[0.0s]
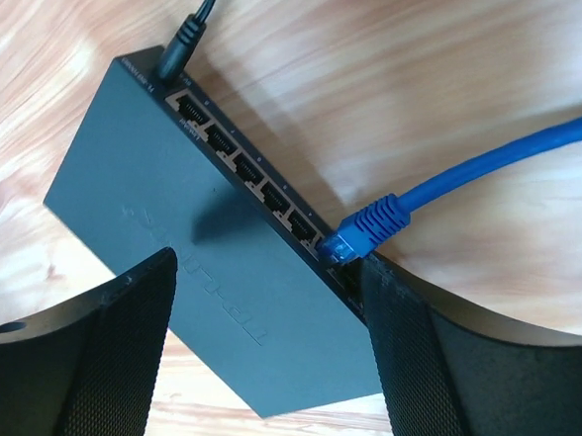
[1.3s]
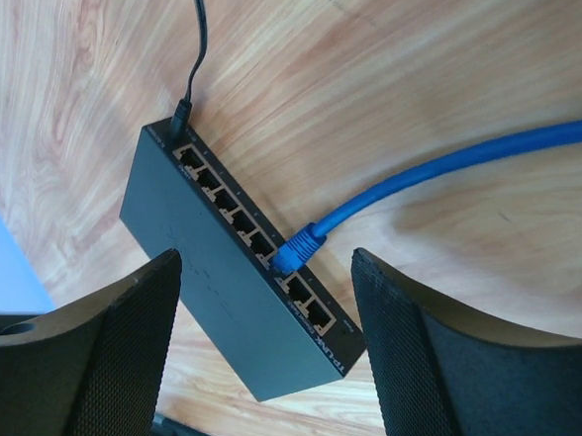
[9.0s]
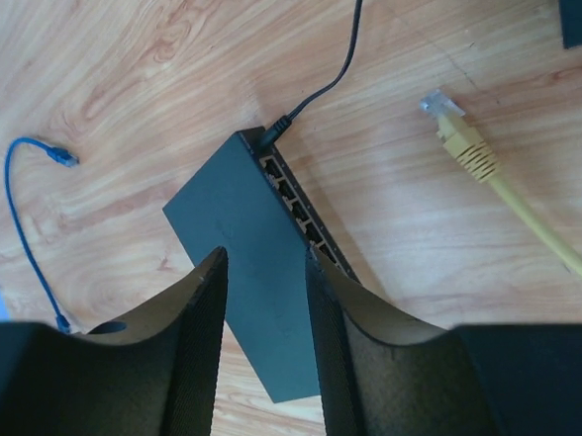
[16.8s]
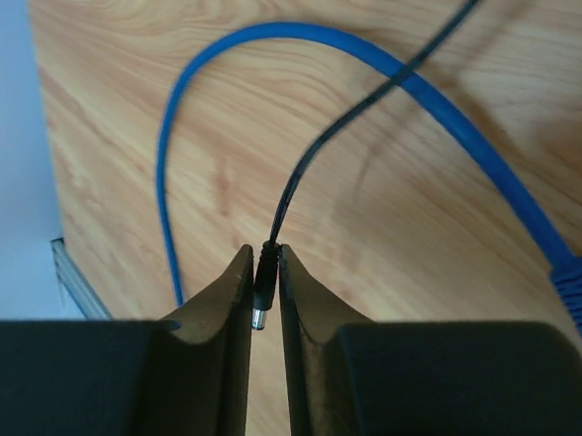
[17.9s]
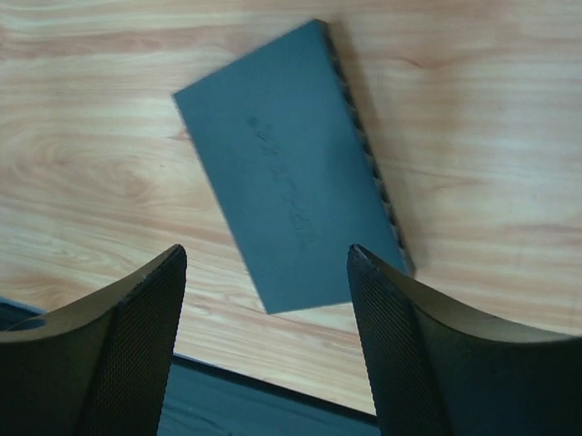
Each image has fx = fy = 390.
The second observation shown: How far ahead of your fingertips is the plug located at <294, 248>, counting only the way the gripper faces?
0.014 metres
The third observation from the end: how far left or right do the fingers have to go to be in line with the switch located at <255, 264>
0.007 metres to the left
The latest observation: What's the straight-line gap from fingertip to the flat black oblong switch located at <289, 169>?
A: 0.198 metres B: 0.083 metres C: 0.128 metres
B
